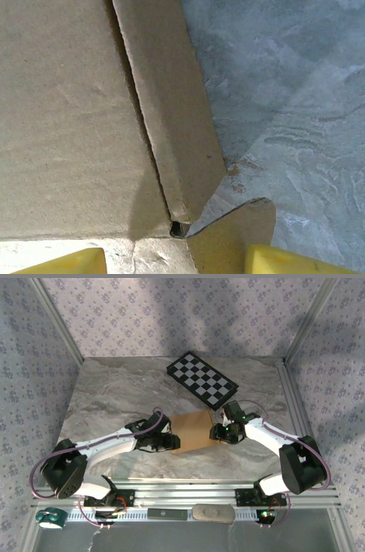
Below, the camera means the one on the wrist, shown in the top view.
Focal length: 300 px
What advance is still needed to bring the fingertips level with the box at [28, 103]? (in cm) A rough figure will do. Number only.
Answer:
2
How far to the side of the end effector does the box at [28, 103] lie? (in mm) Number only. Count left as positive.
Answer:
+46
